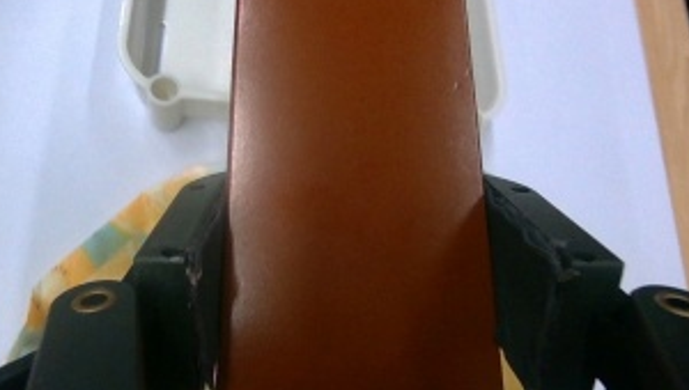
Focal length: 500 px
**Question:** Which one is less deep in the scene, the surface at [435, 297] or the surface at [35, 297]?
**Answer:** surface at [435, 297]

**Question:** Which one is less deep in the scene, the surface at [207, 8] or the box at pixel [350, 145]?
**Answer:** box at pixel [350, 145]

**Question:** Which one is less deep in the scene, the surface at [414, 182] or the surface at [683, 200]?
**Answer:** surface at [414, 182]

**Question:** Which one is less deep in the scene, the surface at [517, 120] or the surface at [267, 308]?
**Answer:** surface at [267, 308]

